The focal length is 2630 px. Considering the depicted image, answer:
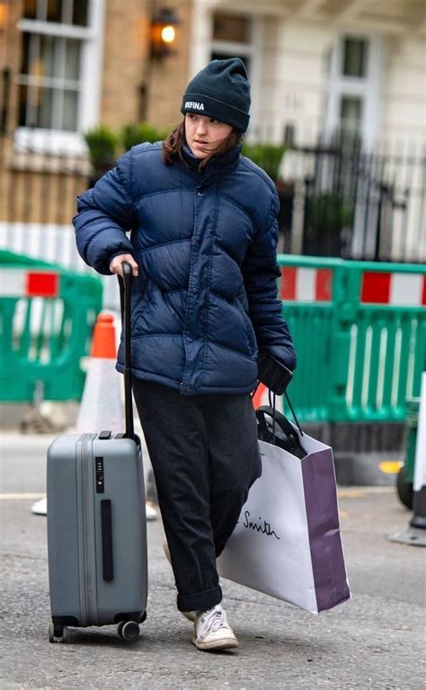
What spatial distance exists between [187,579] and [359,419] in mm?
7698

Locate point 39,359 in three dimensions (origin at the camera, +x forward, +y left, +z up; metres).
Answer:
(18.53, 1.23, -0.10)

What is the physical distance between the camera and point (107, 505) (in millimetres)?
7780

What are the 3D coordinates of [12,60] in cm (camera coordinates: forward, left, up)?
(2820, 216, 305)

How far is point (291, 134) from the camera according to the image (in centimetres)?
2650

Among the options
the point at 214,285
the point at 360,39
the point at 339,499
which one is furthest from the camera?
the point at 360,39

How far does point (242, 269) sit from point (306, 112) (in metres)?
24.5

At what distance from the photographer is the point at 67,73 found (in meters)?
29.8

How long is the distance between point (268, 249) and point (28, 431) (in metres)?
9.96

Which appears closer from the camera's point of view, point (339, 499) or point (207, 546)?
point (207, 546)

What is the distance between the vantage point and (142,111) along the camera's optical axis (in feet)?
97.8

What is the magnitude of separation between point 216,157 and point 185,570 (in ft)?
4.14

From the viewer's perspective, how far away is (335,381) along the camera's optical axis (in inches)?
603

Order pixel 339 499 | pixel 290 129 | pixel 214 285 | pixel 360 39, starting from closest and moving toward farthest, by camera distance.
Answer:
pixel 214 285, pixel 339 499, pixel 290 129, pixel 360 39

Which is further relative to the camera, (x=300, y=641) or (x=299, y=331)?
(x=299, y=331)

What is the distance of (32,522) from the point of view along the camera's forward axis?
12.1 m

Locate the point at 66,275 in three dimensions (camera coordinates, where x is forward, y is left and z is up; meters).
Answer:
(18.45, 1.03, 0.49)

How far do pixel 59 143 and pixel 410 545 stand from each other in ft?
57.6

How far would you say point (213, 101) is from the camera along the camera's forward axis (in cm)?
779

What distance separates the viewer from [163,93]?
30.1 metres

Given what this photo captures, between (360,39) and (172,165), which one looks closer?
(172,165)

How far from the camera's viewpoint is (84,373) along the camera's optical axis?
1875cm

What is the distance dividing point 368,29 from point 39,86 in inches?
240
